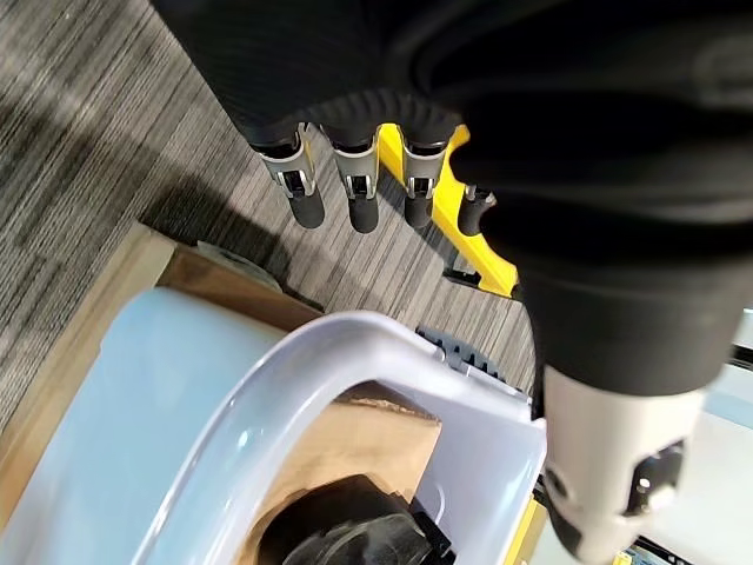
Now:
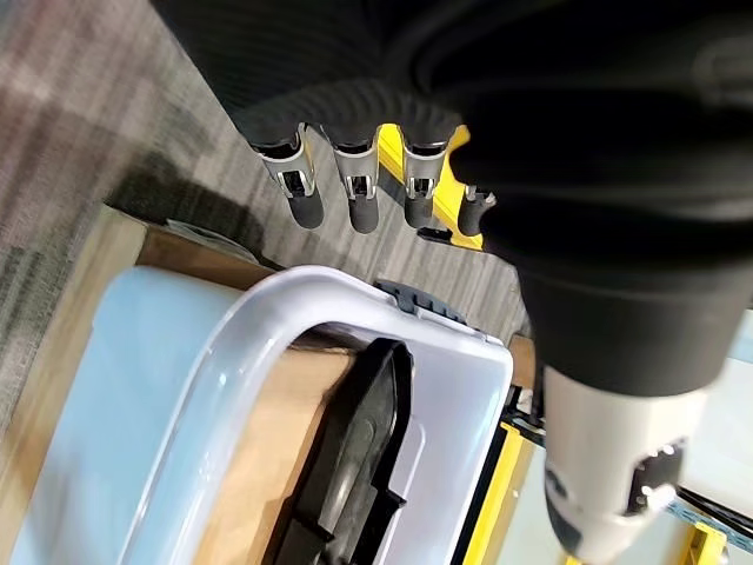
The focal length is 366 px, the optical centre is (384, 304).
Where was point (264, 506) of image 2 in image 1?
out of view
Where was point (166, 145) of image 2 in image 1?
[207, 169]
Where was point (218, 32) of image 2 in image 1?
on the gripper
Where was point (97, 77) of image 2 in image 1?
[148, 97]
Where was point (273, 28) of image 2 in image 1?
on the gripper
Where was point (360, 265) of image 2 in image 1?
[383, 301]
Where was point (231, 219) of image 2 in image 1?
[260, 246]
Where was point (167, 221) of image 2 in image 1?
[197, 243]
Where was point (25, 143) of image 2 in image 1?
[67, 153]
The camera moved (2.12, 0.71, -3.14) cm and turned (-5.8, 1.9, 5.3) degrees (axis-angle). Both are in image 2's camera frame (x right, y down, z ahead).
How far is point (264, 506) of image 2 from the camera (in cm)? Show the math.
Same point in image 1: out of view, so can't triangulate
Depth by eye ≈ 29.9 cm
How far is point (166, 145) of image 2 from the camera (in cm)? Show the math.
Same point in image 1: (207, 169)
Lens distortion: small
Corrected for the turn = (207, 169) rotated by (5.8, -1.9, -5.3) degrees = (170, 141)
Disparity in x = 170 − 166 = 4 px, too small to triangulate
Depth by eye ≈ 56.0 cm
